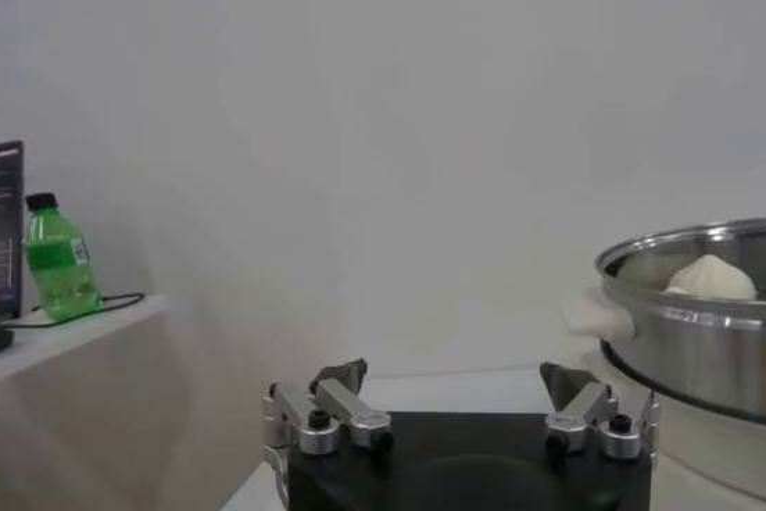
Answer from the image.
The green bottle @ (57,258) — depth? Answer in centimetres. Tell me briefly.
The green bottle @ (57,258) has a depth from the camera of 59.2 cm.
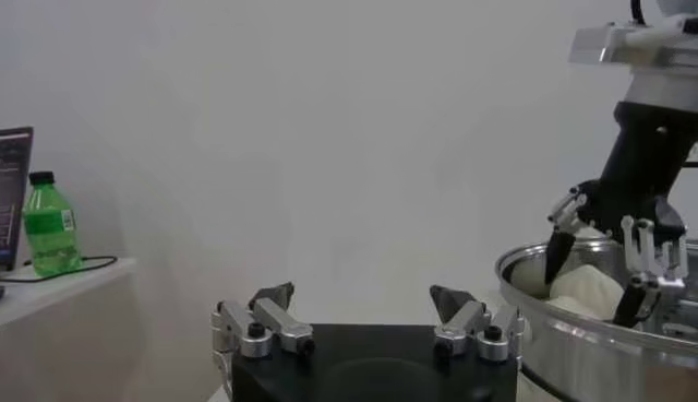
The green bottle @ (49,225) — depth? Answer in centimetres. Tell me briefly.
The green bottle @ (49,225) has a depth from the camera of 57.1 cm.
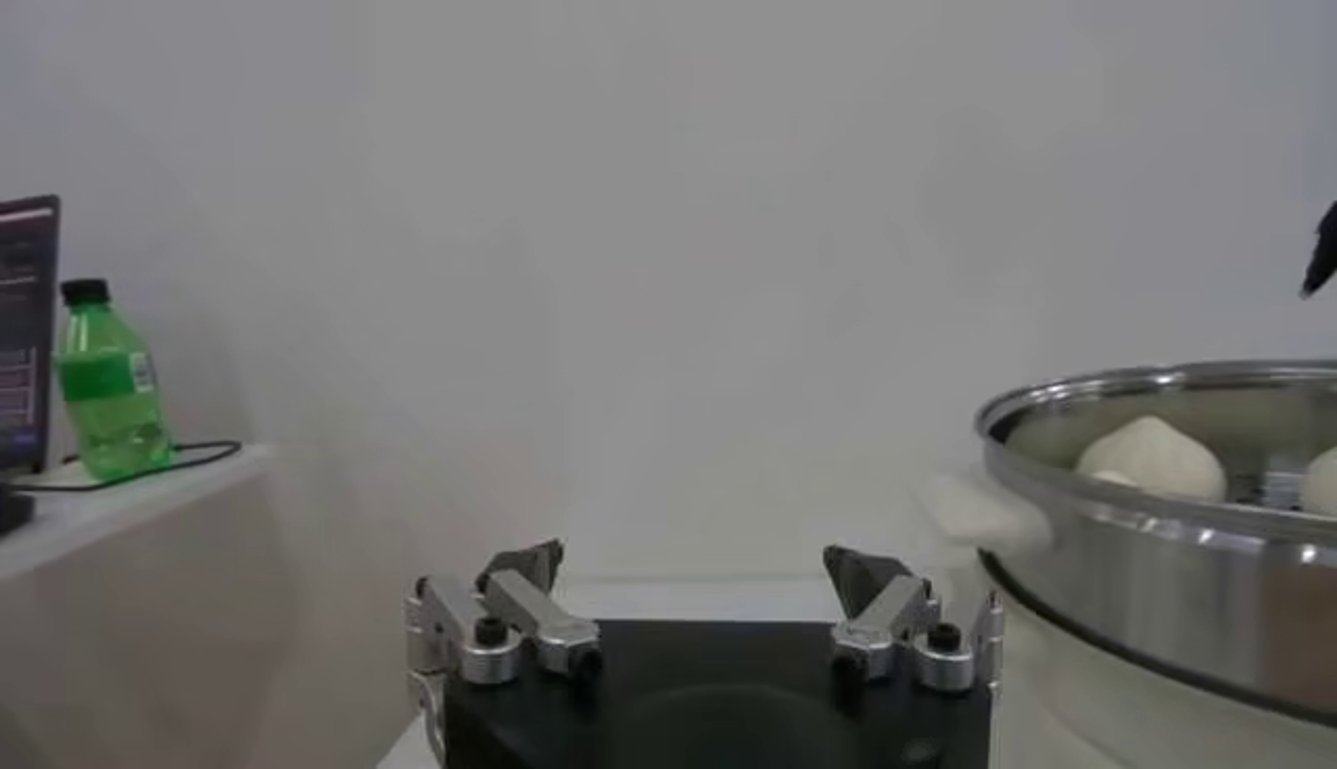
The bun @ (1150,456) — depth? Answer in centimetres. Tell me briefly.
The bun @ (1150,456) has a depth from the camera of 39.7 cm.
